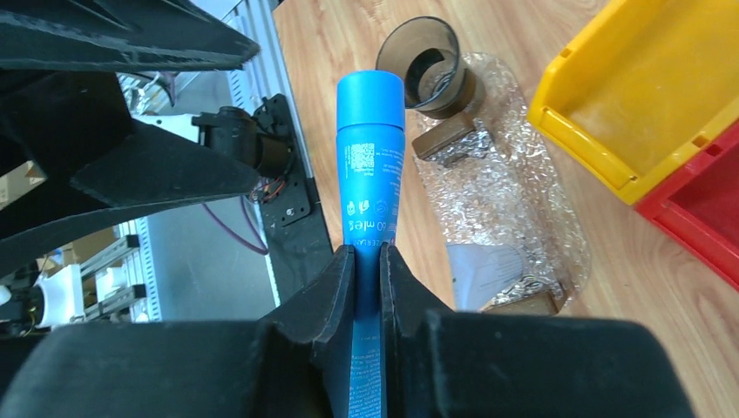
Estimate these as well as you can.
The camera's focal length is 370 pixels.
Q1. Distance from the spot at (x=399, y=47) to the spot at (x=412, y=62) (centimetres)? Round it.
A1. 3 centimetres

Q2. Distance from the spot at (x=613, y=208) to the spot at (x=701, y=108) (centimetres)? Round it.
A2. 10 centimetres

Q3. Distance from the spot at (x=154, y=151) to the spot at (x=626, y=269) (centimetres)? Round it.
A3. 38 centimetres

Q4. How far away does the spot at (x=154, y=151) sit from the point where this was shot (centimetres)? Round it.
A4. 18 centimetres

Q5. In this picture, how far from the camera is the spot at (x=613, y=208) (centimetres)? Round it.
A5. 34 centimetres

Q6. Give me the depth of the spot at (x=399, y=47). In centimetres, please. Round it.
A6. 36 centimetres

